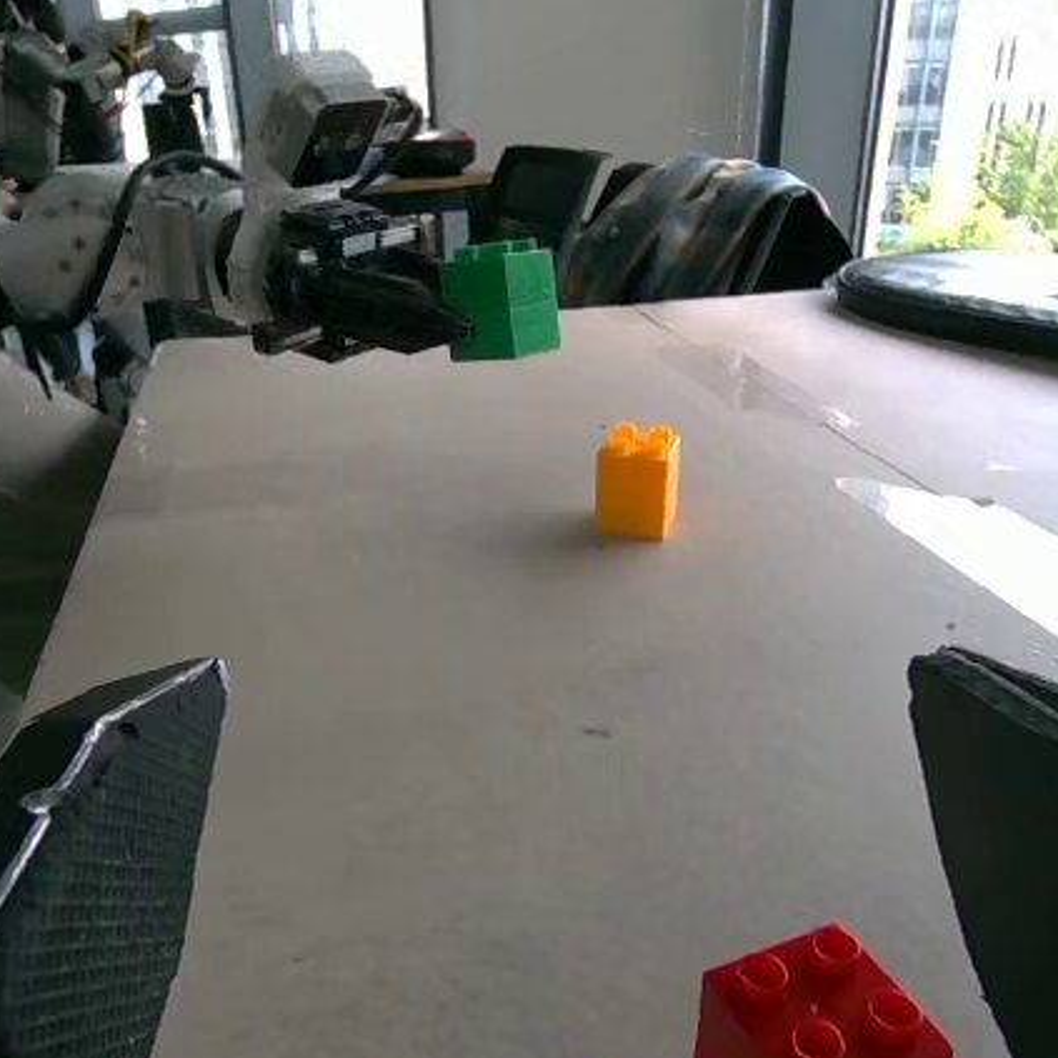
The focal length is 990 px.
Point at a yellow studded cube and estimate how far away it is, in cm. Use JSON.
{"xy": [639, 478], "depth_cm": 40.9}
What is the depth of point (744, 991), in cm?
16.9
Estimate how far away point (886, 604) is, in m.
0.358
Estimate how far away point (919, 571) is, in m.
0.379
